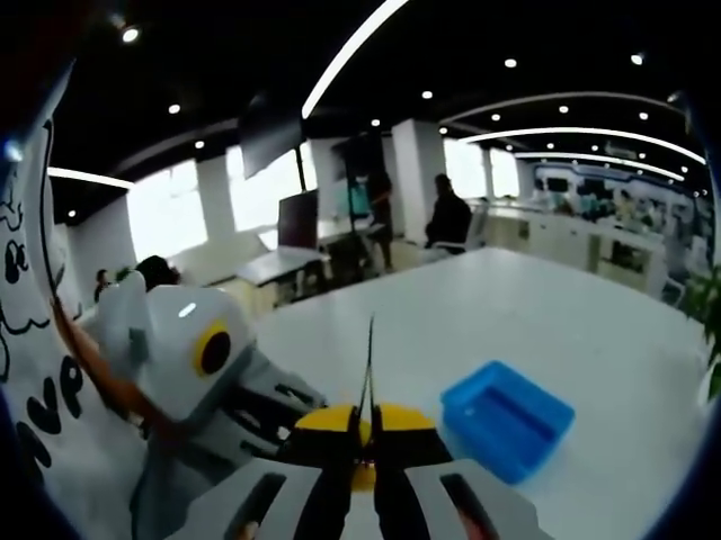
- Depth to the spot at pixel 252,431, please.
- 11.8 centimeters
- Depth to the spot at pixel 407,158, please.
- 356.0 centimeters
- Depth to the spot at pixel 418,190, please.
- 365.6 centimeters
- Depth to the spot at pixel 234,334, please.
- 11.5 centimeters
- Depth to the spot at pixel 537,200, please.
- 395.3 centimeters
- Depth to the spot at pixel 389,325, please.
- 57.5 centimeters
